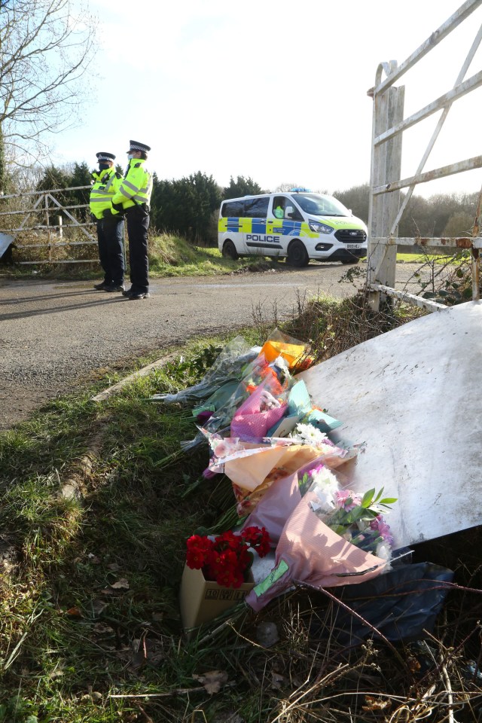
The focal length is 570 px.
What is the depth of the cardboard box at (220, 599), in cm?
202.3
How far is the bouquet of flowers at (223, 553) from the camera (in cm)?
205.3
